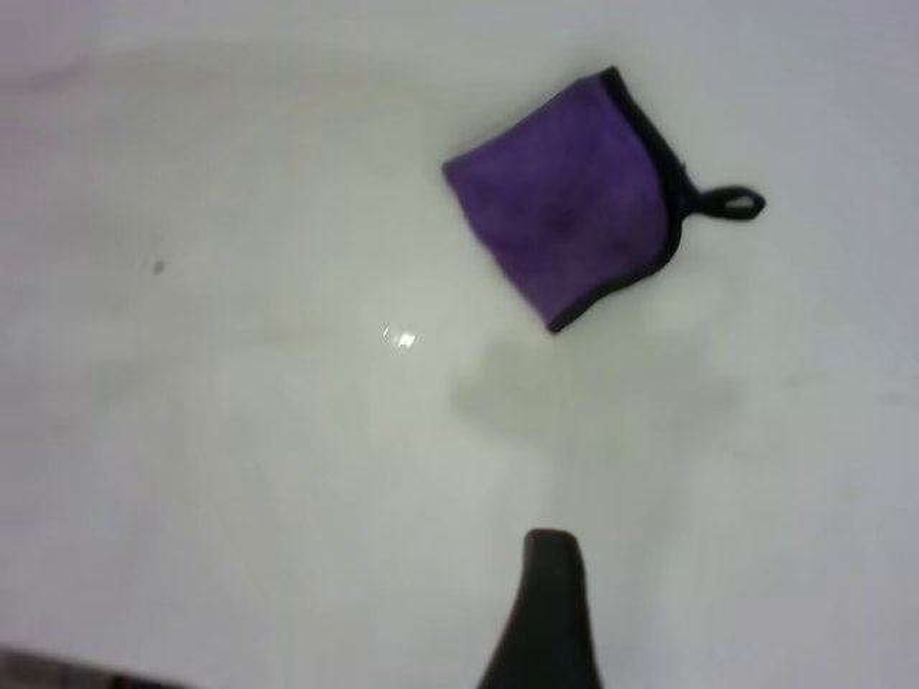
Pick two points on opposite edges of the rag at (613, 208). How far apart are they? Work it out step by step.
True size ≈ 11.4 cm
Opposite edges: (547, 102), (654, 272)
Apparent size = sqrt((654 - 547)^2 + (272 - 102)^2) = 201 px
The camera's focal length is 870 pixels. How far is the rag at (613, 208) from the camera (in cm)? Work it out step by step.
Distance = focal length * true size / apparent size = 870 * 11.4 / 201 = 49.3 cm
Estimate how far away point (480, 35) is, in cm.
49.5
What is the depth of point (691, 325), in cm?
50.9
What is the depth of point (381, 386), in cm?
51.2
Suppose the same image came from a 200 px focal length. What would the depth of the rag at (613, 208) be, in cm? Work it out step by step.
Distance = focal length * true size / apparent size = 200 * 11.4 / 201 = 11.3 cm
